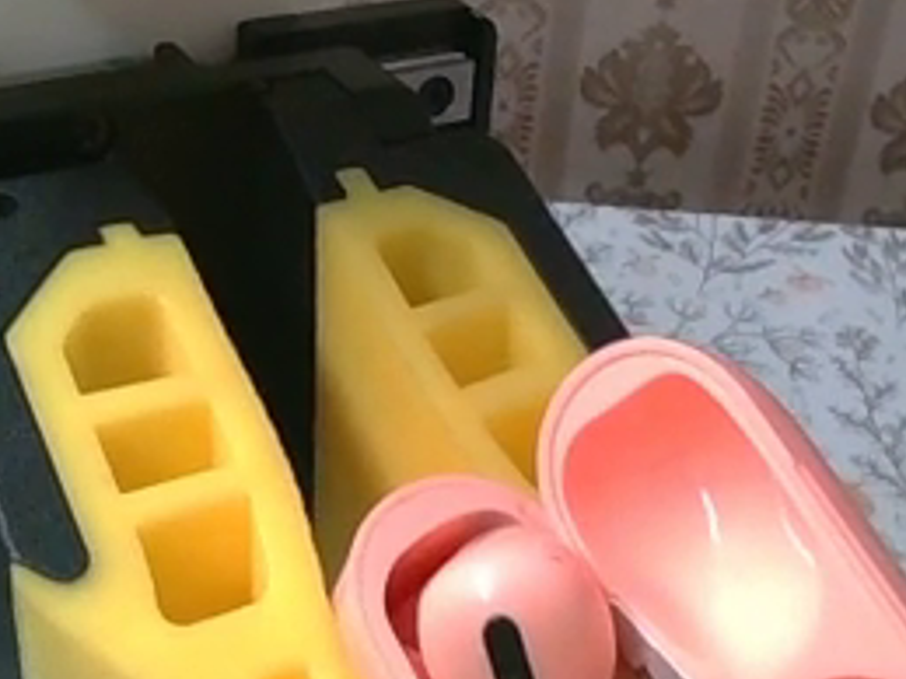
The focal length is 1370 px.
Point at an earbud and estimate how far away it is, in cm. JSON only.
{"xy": [515, 614], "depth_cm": 10.2}
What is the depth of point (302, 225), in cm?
14.9
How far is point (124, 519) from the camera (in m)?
0.115
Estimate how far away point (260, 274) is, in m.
0.165
